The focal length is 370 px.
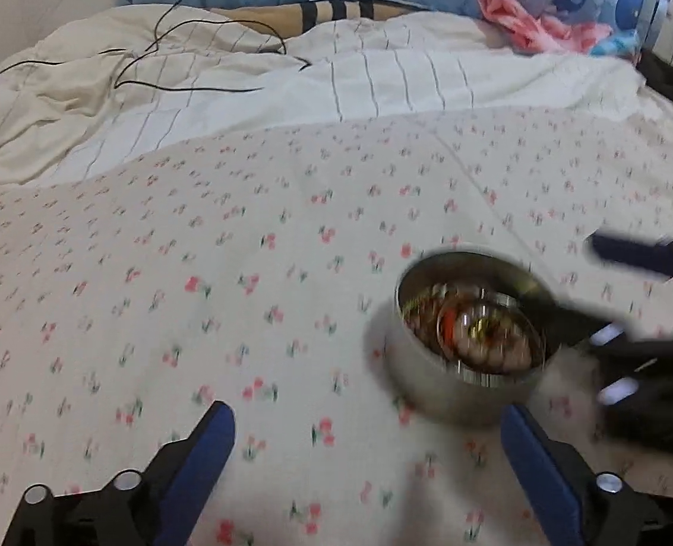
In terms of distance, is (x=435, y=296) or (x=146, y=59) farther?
(x=146, y=59)

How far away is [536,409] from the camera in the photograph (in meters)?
0.176

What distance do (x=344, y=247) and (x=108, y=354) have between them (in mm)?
182

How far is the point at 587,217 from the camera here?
0.292m

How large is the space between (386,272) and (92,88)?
619 mm

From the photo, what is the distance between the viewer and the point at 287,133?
16.10 inches

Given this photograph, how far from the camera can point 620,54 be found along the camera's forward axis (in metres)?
0.647

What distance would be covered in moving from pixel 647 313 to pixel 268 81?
0.566 metres

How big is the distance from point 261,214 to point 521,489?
0.267 m

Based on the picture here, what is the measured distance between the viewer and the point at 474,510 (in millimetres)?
138

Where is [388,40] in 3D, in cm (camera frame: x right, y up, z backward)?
(9.6, 48.7, -64.4)

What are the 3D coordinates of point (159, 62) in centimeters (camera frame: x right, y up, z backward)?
(-33.2, 39.5, -54.0)

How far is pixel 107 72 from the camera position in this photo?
1.619 ft

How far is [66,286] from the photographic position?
0.755 ft

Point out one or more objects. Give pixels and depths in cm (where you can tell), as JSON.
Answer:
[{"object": "round steel bowl", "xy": [426, 389], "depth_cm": 16.9}, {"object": "striped white duvet", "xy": [309, 93], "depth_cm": 47.8}, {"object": "thin black cable", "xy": [156, 45]}]

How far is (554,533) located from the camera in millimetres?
61

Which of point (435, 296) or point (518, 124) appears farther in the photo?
point (518, 124)

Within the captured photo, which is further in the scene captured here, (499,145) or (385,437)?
(499,145)
